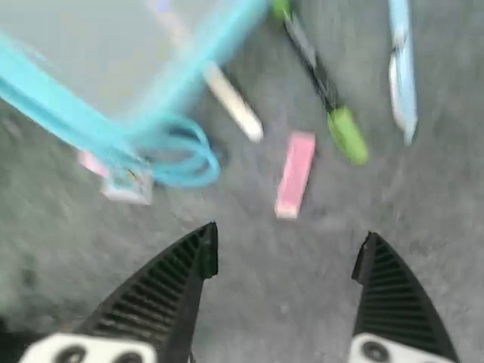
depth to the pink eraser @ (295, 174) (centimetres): 24
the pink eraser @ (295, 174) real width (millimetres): 18
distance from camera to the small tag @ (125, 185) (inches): 10
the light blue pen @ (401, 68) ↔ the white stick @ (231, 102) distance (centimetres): 12
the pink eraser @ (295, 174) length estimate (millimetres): 65
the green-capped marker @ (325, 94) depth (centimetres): 23
